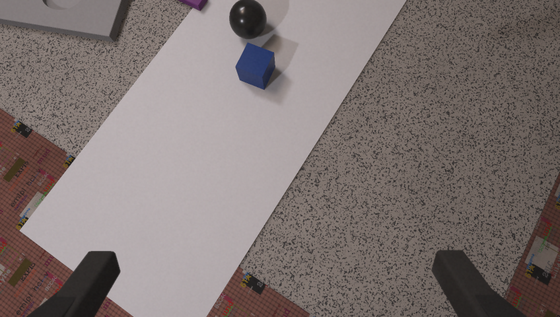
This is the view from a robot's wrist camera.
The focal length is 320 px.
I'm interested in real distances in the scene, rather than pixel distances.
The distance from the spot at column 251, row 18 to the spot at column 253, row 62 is 1.8 inches.
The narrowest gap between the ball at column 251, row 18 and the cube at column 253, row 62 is 0.5 inches.
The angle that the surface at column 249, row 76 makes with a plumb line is 0 deg.
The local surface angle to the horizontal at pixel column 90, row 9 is 0 deg.
